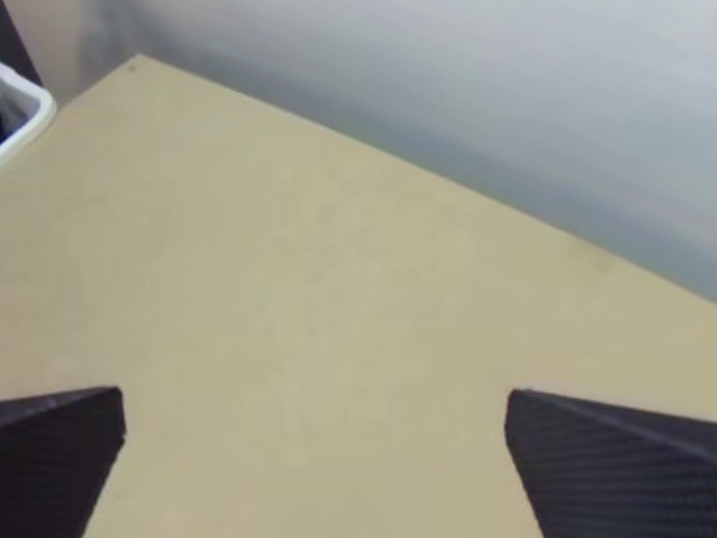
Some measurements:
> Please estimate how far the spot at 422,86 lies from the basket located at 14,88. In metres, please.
Around 0.527 metres, point to point.
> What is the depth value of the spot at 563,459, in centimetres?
Around 9.2 centimetres.
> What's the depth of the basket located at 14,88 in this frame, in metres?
Around 0.767 metres.
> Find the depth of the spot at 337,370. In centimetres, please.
46.5 centimetres from the camera.
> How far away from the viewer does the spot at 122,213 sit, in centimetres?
Somewhere near 59.4 centimetres.
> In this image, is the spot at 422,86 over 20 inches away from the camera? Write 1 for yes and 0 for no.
1
